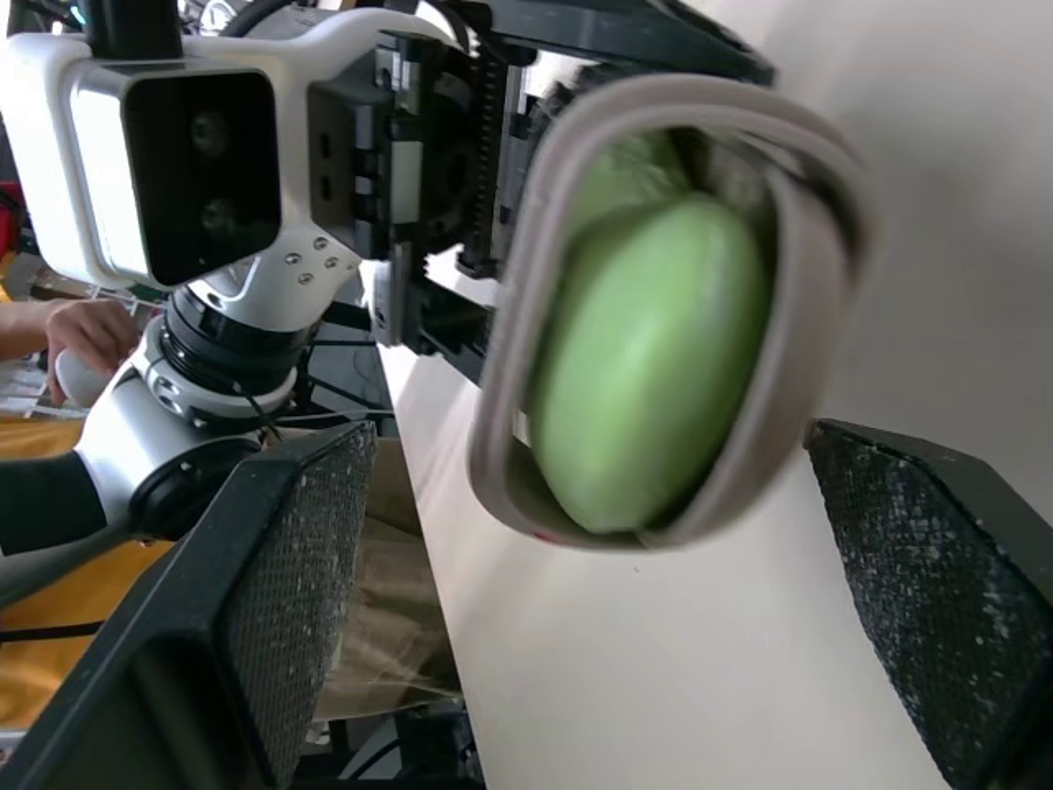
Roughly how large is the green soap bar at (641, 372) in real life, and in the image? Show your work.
True span ≈ 4.4 cm
Endpoints: (589, 530), (701, 195)
Apparent span = √((701 − 589)² + (530 − 195)²) = 353 px
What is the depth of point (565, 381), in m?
0.080
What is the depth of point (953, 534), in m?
0.066
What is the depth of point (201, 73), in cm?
12.0
